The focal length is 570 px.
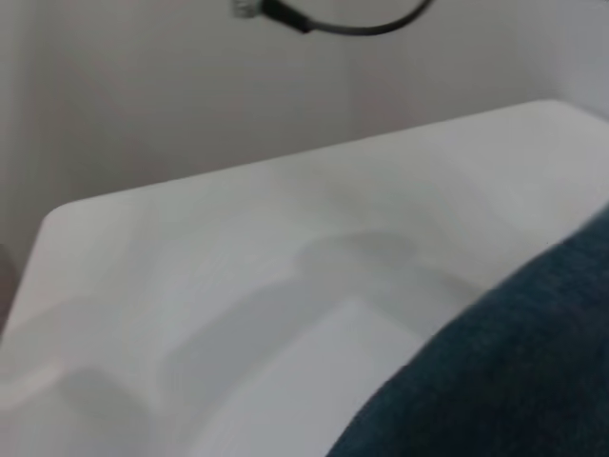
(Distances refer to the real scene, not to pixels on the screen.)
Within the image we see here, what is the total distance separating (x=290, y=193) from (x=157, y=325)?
0.189 meters

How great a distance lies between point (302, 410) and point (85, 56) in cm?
58.9

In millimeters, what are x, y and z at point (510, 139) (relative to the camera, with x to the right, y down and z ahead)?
(193, -88, 563)

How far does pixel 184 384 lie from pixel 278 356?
0.194 ft

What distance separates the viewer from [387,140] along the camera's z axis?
23.72 inches

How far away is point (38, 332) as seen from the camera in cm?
41.5

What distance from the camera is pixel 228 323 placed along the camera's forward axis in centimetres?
39.4

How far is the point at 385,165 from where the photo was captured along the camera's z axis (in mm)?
557

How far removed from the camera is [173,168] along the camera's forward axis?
0.847 m

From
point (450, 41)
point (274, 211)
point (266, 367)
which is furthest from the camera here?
point (450, 41)

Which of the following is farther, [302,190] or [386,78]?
[386,78]

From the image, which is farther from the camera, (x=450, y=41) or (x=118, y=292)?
(x=450, y=41)

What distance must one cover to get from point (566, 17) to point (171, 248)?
45.0 cm

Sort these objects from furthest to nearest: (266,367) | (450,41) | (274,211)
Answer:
(450,41) > (274,211) > (266,367)

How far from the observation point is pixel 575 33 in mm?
581

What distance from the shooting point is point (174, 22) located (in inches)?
27.60

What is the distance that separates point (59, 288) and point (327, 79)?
0.444 meters

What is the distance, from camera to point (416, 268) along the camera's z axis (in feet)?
1.359

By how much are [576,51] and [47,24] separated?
603 mm

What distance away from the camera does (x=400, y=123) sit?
0.786 meters

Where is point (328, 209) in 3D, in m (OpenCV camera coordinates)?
(0.015, -0.018, 0.502)

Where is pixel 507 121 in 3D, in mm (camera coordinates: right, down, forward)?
(203, -112, 599)

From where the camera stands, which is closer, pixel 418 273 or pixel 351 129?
pixel 418 273
